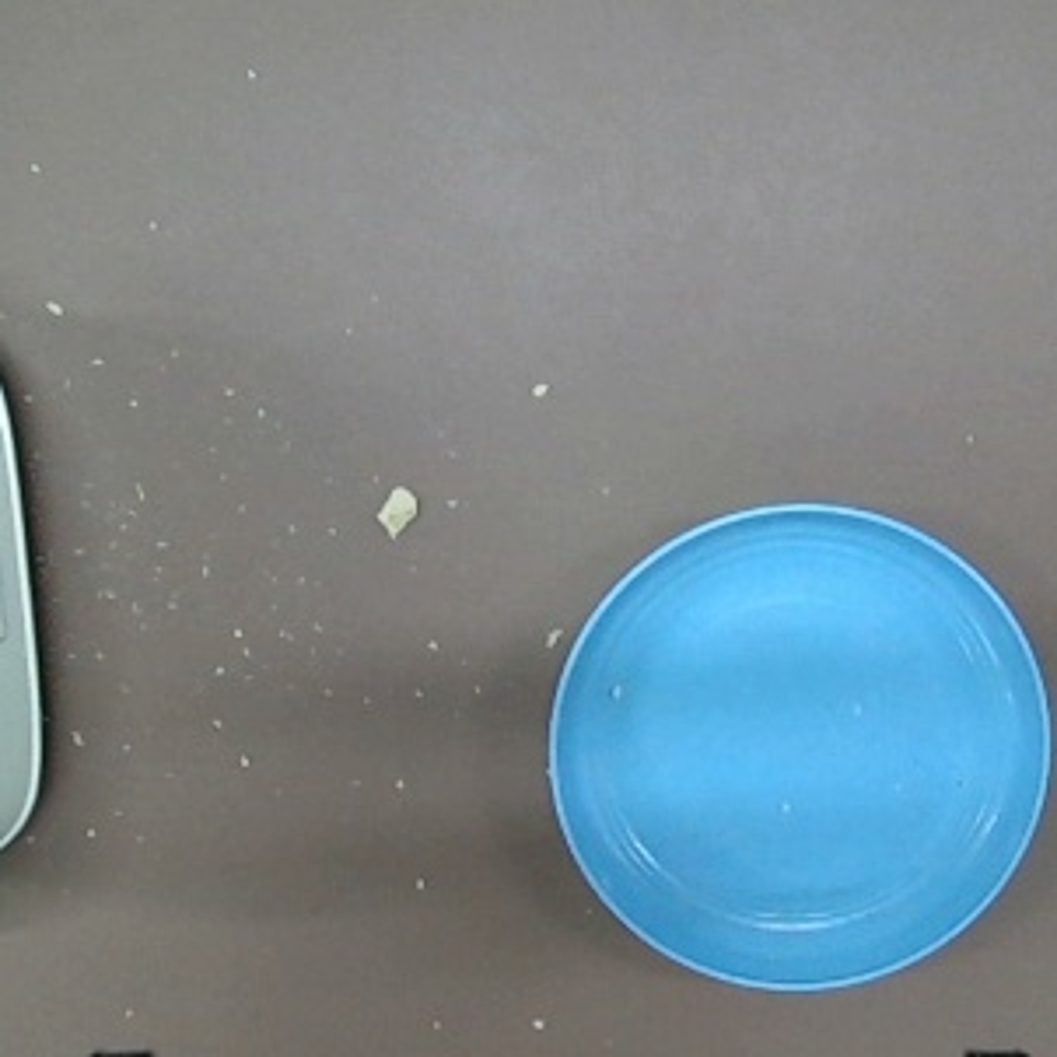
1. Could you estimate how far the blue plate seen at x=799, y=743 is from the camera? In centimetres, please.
roughly 55.6 cm
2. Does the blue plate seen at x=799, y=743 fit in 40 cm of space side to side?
yep
